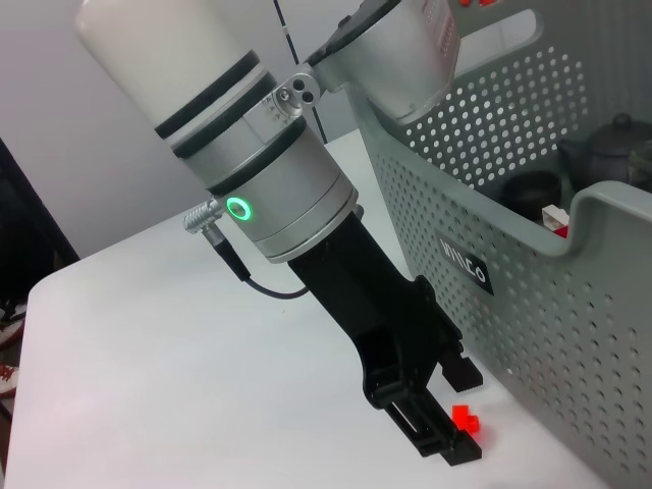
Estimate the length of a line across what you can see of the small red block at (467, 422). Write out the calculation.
Physical size ~ 2.0 cm
Edge pixels: (454, 406), (476, 433)
Size in pixels = sqrt((476 - 454)**2 + (433 - 406)**2) = 35 px
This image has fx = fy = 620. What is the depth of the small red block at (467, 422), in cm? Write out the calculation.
Distance from the camera = focal length * physical size / size in pixels = 620 * 2.0 / 35 = 35.4 cm
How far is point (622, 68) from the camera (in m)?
0.504
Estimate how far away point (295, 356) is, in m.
0.480
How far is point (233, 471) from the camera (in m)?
0.409
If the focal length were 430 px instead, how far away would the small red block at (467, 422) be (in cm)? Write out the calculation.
Distance from the camera = focal length * physical size / size in pixels = 430 * 2.0 / 35 = 24.6 cm
